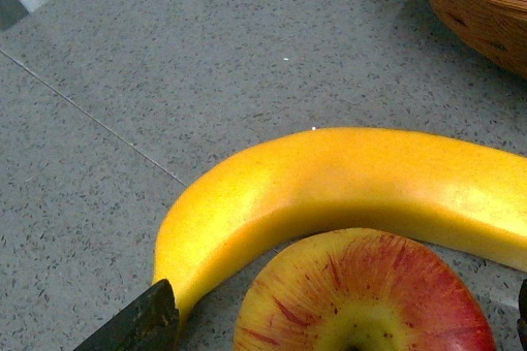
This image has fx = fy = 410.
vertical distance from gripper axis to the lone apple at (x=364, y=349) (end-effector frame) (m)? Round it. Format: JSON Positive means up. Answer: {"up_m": -0.01}
